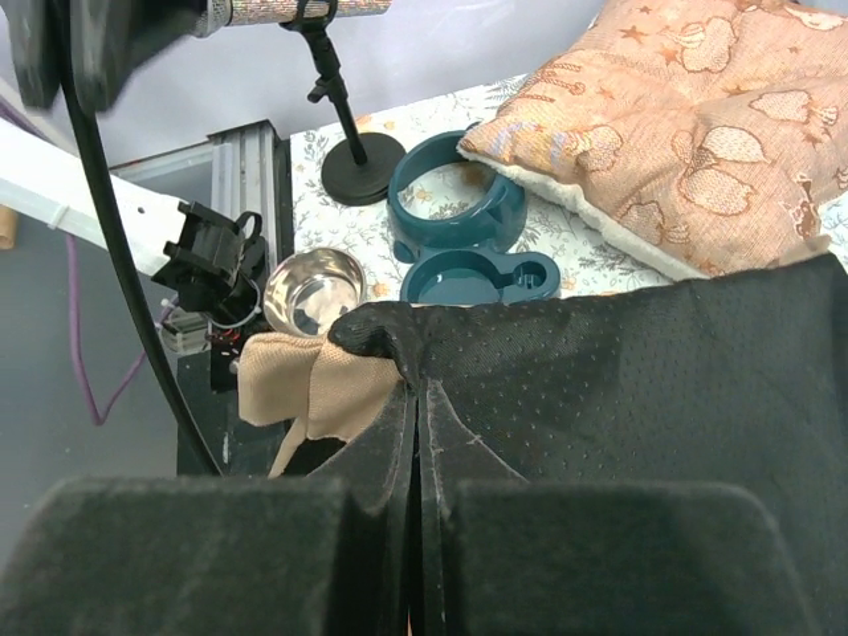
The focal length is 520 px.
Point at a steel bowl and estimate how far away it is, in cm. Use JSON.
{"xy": [316, 285], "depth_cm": 60.0}
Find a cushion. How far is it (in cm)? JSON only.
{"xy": [687, 129], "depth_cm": 49.4}
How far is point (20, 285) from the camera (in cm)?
69.6
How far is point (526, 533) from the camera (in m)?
0.032
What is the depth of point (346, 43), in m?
0.670
